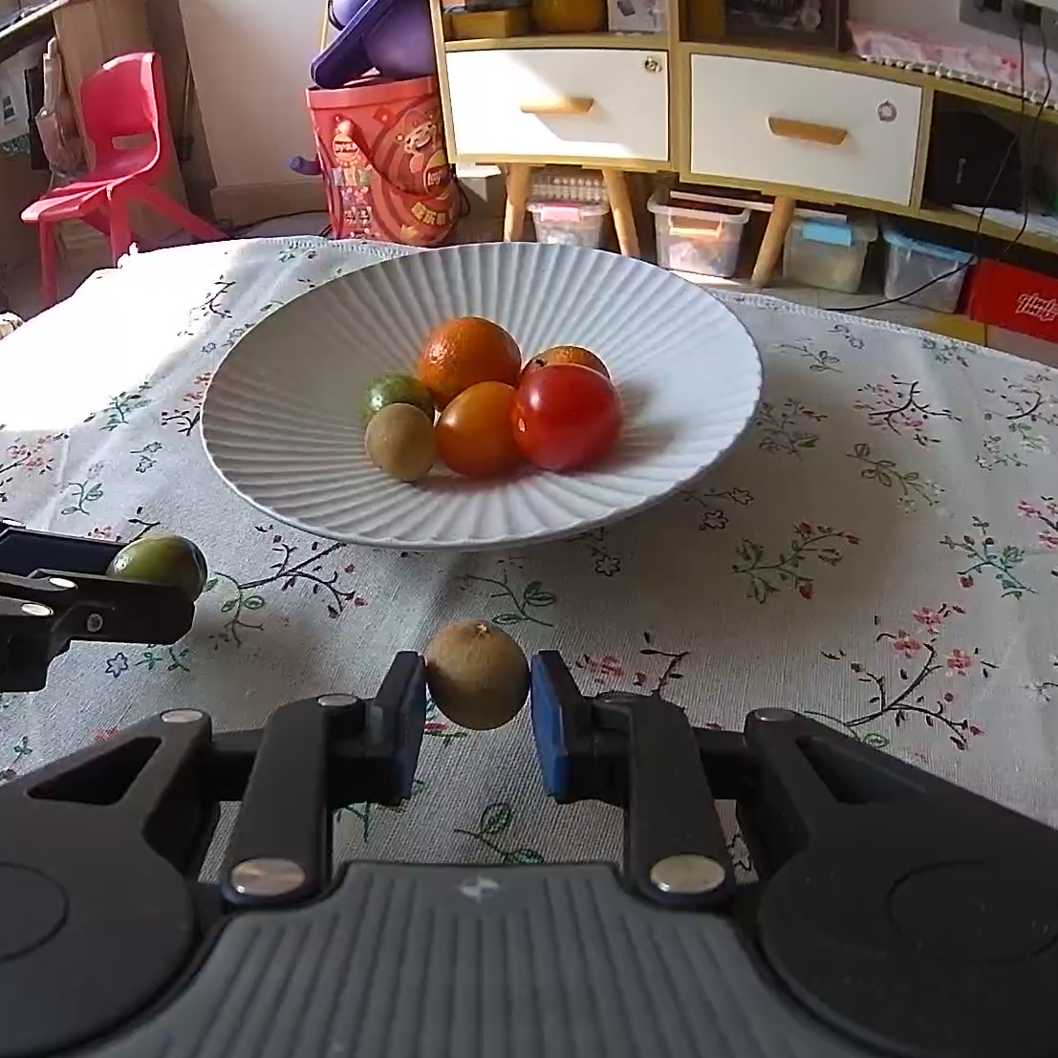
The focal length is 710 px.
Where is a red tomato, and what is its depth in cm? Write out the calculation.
Position in the image: (569, 417)
Endpoints: (512, 417), (621, 417)
Span in pixels = 621 − 512 = 109 px
Real span ≈ 3.6 cm
Depth = focal length × real span ÷ span in pixels = 710 × 3.6 ÷ 109 = 23.4 cm
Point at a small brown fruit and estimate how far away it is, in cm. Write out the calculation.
Position in the image: (479, 671)
Endpoints: (472, 620), (483, 730)
Span in pixels = √((483 − 472)² + (730 − 620)²) = 111 px
Real span ≈ 2.1 cm
Depth = focal length × real span ÷ span in pixels = 710 × 2.1 ÷ 111 = 13.4 cm
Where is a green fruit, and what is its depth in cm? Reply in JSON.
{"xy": [155, 559], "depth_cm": 19.8}
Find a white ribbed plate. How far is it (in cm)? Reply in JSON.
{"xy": [282, 429], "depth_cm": 26.2}
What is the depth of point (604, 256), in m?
0.321
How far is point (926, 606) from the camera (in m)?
0.204
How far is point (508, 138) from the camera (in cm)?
106.2
